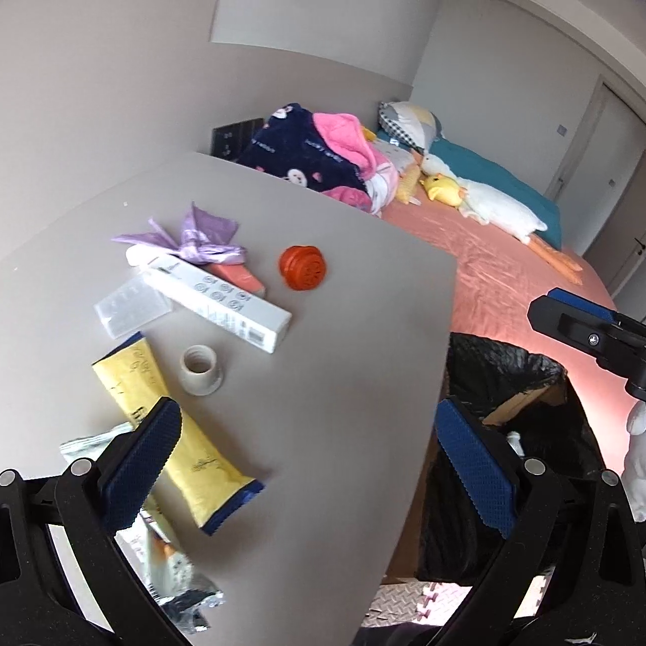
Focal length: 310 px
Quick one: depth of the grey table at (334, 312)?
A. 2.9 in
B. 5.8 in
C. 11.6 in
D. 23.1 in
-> C
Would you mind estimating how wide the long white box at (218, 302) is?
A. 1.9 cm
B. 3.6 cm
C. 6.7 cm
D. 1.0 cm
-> B
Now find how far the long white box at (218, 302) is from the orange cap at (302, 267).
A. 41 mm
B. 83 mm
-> B
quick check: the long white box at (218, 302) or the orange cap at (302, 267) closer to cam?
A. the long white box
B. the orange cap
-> A
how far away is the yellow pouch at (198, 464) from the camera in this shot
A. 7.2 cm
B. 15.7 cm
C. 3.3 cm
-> B
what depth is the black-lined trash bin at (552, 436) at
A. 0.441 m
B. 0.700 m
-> A
